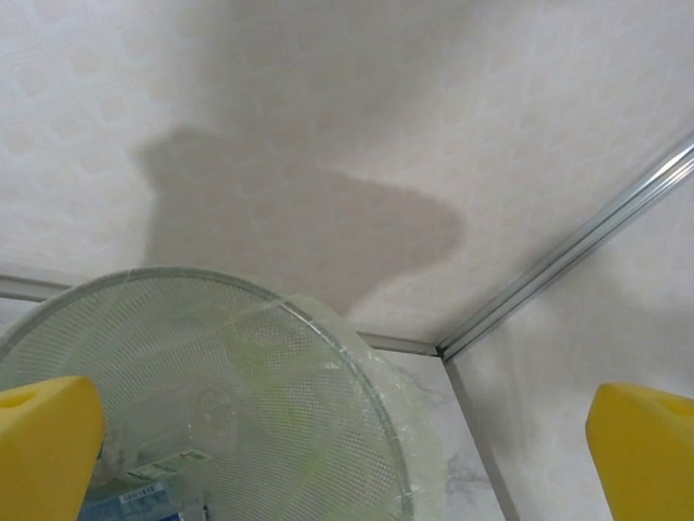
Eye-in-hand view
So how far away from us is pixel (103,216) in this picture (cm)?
53.2 cm

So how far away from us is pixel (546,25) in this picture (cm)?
47.6 cm

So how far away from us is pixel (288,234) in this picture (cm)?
62.6 cm

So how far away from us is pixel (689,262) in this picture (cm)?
67.7 cm

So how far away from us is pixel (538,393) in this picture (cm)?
82.2 cm

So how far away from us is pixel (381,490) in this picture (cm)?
33.3 cm

